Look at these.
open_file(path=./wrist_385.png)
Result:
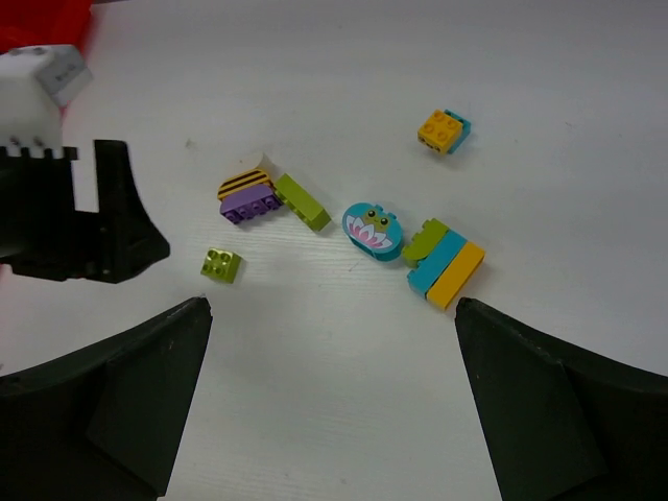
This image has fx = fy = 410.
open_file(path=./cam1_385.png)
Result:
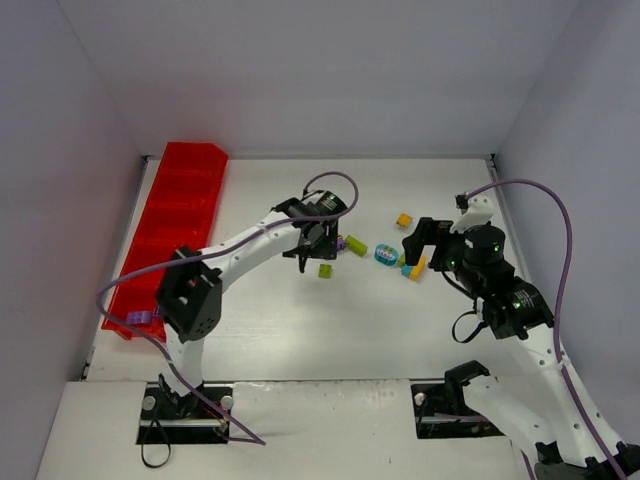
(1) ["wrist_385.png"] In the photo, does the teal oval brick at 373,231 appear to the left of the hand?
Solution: Nope.
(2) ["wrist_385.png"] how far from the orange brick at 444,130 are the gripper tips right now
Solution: About 0.306 m.
